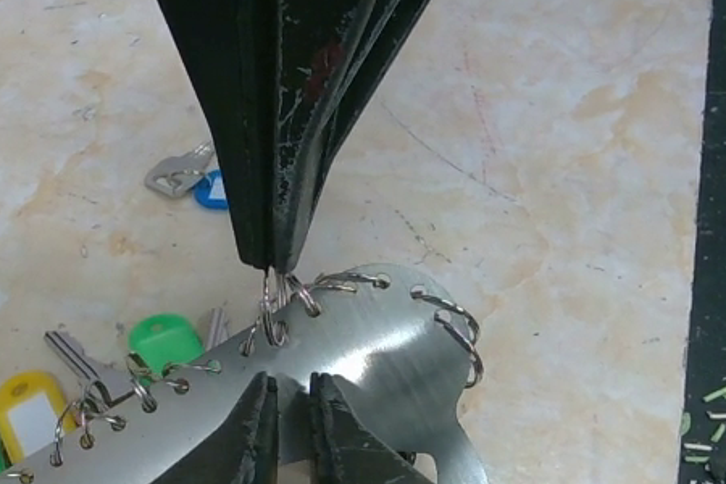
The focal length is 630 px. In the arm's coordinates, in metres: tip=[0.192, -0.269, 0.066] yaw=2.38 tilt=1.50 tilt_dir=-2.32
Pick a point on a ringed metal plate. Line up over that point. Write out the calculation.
Ringed metal plate: pixel (376, 336)
Spot straight below the gripper: (297, 400)
Gap right in the image ≈ 0.021 m
Gap up in the image ≈ 0.014 m
Image right, in the arm's axes = (cos(yaw), sin(yaw)) = (cos(2.38), sin(2.38)) = (-0.724, 0.690)
Image up, in the arm's axes = (-sin(yaw), cos(yaw)) = (-0.690, -0.724)
Move = gap right * image right + gap up * image up = 0.021 * (-0.724, 0.690) + 0.014 * (-0.690, -0.724) = (-0.025, 0.004) m
New position = tip + move = (0.192, -0.269) + (-0.025, 0.004) = (0.167, -0.265) m
Distance to move = sqrt((-0.025)^2 + 0.004^2) = 0.025 m
Lined up before the move (within 0.02 m)? 0.025 >= 0.02, so no
